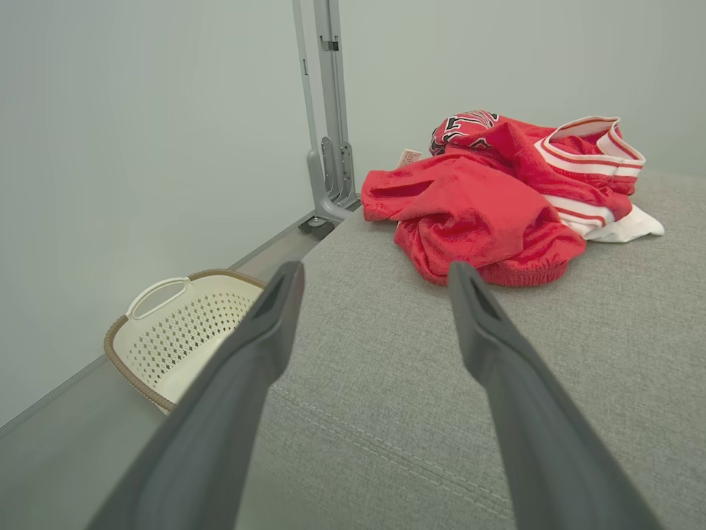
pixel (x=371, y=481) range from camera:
18.8 centimeters.
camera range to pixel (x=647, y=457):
17.3 centimeters.
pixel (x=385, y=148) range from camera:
89.2 centimeters.
